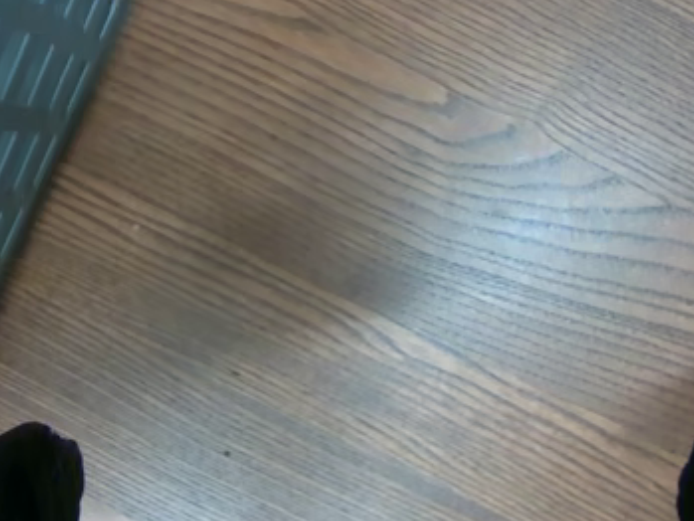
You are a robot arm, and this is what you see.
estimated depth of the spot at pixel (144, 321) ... 35.0 cm
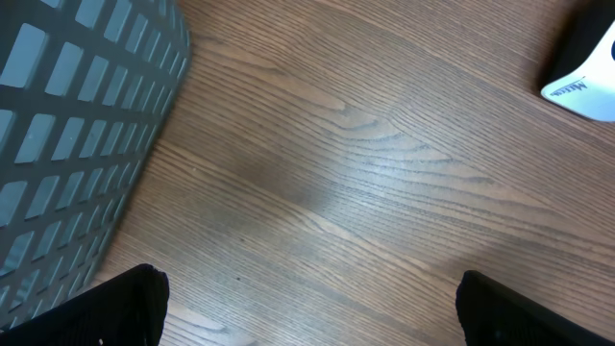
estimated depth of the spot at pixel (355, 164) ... 34.3 cm
